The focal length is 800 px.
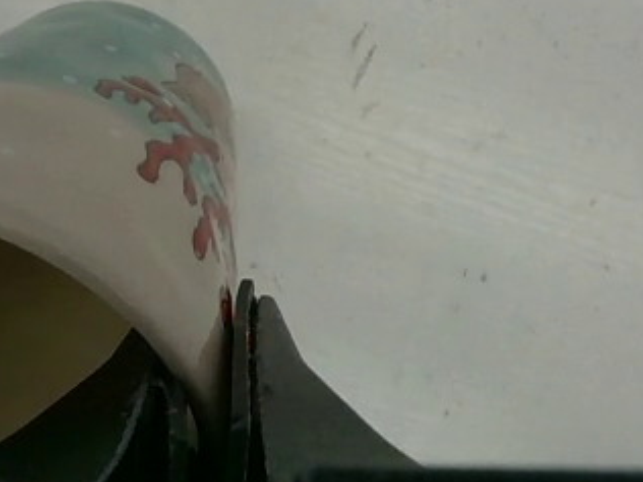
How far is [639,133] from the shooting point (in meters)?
0.336

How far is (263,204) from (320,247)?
1.14 inches

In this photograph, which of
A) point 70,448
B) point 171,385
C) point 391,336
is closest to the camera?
point 70,448

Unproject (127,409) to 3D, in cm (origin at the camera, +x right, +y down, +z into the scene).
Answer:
(-2.5, 2.1, 10.0)

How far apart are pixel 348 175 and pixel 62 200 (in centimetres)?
22.0

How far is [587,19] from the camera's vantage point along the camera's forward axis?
32.8 centimetres

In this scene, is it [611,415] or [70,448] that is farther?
[611,415]

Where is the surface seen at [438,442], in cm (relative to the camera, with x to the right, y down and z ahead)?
(4.8, 8.4, 33.9)

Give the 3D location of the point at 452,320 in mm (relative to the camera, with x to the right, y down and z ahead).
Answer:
(53, 32, 334)

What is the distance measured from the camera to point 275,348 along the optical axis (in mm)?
129

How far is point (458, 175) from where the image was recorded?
328 mm

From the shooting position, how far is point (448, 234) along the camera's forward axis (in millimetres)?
330

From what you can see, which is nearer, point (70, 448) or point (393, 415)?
point (70, 448)

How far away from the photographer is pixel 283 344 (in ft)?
0.434

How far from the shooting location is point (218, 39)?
310 millimetres

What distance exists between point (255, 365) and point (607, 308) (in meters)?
0.259

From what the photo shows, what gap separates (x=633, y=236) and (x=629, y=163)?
31 mm

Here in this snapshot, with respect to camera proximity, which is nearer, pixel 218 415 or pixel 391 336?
pixel 218 415

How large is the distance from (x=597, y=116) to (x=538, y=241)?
0.184 ft

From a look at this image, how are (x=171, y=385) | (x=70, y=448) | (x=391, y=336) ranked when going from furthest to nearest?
(x=391, y=336)
(x=171, y=385)
(x=70, y=448)

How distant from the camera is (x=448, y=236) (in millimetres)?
330

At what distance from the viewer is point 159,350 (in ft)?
0.361

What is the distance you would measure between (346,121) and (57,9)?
120 mm
